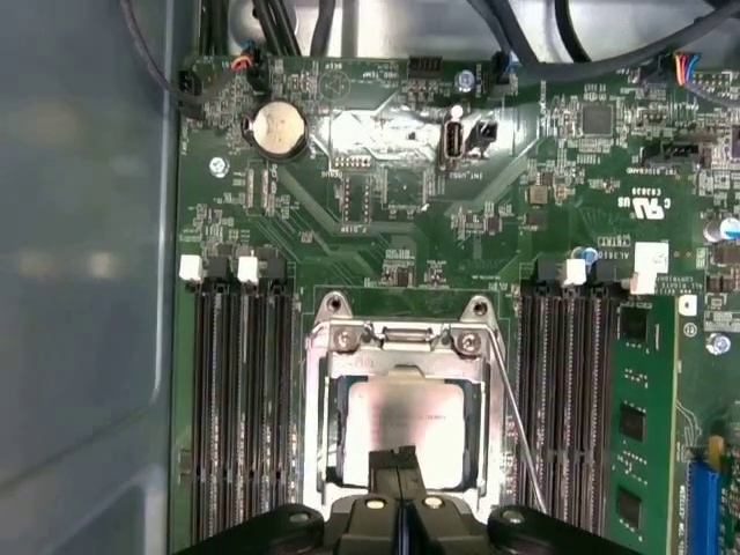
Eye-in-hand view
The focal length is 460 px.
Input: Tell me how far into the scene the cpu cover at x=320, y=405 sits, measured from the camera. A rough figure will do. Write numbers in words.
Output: seventeen centimetres
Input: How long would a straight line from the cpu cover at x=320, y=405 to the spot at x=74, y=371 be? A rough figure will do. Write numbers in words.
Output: eight centimetres
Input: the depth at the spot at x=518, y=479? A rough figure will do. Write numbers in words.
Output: seventeen centimetres
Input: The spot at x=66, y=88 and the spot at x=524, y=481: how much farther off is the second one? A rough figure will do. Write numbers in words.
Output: six centimetres
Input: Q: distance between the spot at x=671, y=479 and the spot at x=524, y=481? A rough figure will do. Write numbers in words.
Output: five centimetres
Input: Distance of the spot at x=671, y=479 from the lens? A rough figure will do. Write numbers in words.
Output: fourteen centimetres
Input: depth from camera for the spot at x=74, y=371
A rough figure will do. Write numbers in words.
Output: twelve centimetres
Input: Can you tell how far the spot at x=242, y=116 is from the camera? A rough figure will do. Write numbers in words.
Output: eighteen centimetres
